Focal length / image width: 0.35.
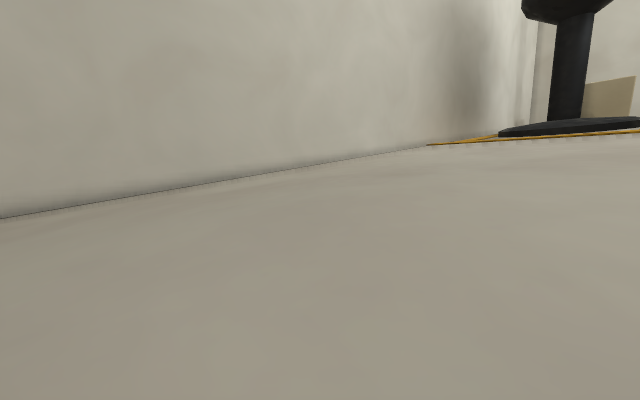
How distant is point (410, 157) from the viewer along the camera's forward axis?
71.9cm

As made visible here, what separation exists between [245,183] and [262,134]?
0.672 feet

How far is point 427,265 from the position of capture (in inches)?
5.00

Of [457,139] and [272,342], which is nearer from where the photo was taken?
[272,342]

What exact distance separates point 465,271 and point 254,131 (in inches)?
24.76

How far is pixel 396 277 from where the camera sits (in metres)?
0.12

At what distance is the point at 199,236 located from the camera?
0.21 metres

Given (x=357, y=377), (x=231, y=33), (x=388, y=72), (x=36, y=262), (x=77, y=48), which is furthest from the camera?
(x=388, y=72)

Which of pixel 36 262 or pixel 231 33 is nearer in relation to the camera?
pixel 36 262

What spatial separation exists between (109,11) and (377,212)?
0.62m

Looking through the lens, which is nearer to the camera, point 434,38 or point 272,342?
point 272,342

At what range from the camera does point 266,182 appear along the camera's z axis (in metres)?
0.51

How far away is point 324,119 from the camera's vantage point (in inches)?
31.43

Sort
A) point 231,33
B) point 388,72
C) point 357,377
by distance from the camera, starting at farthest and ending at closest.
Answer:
1. point 388,72
2. point 231,33
3. point 357,377

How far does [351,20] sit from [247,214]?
0.86 meters

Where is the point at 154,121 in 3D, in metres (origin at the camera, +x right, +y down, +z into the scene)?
(-0.351, -0.166, 0.512)

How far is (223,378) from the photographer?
0.07m

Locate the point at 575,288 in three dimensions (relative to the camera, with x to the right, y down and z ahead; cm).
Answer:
(10.4, 3.6, 9.9)

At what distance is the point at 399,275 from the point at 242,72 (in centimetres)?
65.7

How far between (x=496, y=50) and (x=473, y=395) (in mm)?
2296

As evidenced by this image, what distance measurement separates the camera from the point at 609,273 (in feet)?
0.35

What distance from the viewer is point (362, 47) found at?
0.87m

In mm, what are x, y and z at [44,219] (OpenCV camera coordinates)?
(-408, 29, 357)
